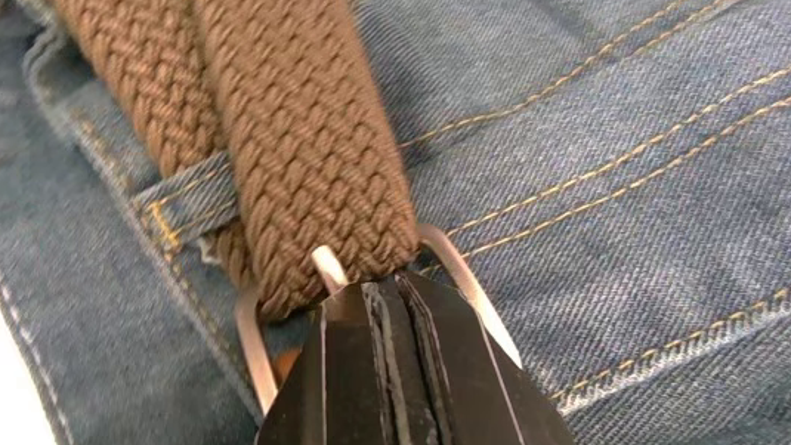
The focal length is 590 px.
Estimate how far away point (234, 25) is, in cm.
11.0
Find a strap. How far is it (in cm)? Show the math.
Location: (244, 52)
Edges: (144, 140), (345, 0)
Apparent size = √((345 - 144)² + (140 - 0)²) = 245 px
Real size ≈ 4.9 cm
Depth = focal length × real size / apparent size = 590 × 4.9 / 245 = 11.8 cm
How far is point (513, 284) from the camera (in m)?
0.11
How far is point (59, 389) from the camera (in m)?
0.11
